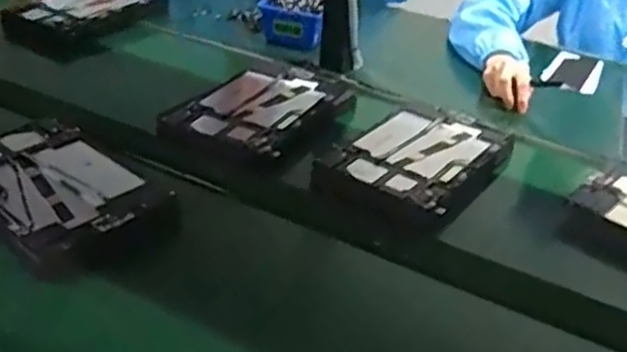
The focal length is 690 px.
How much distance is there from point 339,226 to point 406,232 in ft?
0.24

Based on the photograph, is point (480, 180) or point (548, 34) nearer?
point (480, 180)

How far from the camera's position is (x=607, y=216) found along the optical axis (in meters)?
0.73

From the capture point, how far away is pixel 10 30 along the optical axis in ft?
3.71

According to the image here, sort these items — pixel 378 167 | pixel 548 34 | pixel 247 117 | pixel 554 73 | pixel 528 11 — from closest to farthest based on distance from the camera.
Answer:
pixel 378 167 → pixel 247 117 → pixel 554 73 → pixel 528 11 → pixel 548 34

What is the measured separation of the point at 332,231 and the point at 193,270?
157 mm

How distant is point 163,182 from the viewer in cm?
73.1

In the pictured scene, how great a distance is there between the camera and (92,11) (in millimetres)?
1161

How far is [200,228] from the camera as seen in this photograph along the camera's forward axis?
718 mm

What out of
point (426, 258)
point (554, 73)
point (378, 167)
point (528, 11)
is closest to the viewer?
point (426, 258)

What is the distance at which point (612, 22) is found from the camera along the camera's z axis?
1190 mm

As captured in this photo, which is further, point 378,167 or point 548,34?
point 548,34

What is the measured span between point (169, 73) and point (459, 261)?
0.78 meters

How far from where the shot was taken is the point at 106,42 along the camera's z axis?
1175 mm

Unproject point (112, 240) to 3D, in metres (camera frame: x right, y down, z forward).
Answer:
(-0.190, 0.061, 0.652)

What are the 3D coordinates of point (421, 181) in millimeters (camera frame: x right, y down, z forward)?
(121, 6, 767)

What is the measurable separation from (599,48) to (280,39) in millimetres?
561

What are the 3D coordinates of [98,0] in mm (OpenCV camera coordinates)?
(-368, -301, 1186)

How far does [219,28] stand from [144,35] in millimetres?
134

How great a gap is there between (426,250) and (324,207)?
0.13 metres

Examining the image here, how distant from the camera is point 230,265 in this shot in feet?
2.33

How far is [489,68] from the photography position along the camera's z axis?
3.368ft

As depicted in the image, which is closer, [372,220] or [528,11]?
[372,220]
